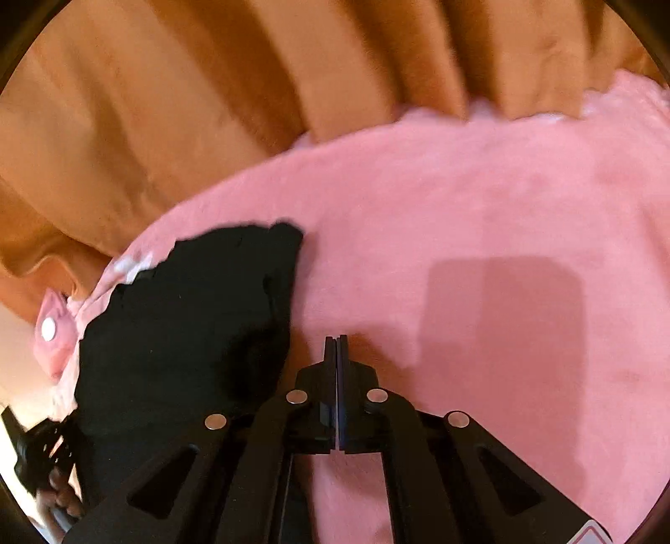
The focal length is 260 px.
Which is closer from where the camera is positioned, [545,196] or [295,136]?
[545,196]

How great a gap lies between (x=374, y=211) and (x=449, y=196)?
50 mm

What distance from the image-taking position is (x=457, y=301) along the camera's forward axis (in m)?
0.114

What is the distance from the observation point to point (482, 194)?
0.445ft

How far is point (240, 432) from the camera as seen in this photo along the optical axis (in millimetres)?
67

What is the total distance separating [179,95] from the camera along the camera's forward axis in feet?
0.485

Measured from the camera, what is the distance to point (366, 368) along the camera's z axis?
0.095m

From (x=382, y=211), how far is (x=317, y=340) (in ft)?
0.296

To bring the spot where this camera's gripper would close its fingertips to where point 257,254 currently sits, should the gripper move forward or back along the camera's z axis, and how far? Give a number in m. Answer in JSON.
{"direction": "forward", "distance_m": 0.035}

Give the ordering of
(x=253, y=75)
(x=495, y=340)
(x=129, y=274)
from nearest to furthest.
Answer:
(x=495, y=340) → (x=253, y=75) → (x=129, y=274)

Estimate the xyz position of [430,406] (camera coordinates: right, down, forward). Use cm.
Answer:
(4.2, 5.4, 9.7)

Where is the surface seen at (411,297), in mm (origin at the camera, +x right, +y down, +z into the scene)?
(39, 8, 126)

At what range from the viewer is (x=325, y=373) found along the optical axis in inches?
3.67

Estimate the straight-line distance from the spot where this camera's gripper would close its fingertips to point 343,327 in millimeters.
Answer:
14

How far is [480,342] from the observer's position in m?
0.100

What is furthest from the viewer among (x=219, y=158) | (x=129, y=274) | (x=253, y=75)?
(x=129, y=274)

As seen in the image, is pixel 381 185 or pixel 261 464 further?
pixel 381 185

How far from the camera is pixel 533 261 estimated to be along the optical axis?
104 millimetres

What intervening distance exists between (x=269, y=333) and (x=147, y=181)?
23.5cm

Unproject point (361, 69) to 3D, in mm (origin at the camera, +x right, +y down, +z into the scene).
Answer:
(23, -166, 151)

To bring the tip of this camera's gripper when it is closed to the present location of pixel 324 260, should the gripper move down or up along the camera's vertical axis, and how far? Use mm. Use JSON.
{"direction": "up", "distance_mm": 50}

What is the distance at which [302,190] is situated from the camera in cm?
20.2

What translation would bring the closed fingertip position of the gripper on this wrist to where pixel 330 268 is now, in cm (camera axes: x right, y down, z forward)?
(-0.3, -4.5, 2.6)

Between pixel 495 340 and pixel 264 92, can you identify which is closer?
pixel 495 340

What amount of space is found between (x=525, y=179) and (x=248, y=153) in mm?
238

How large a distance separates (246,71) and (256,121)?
0.053 m

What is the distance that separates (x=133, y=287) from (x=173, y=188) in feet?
0.411
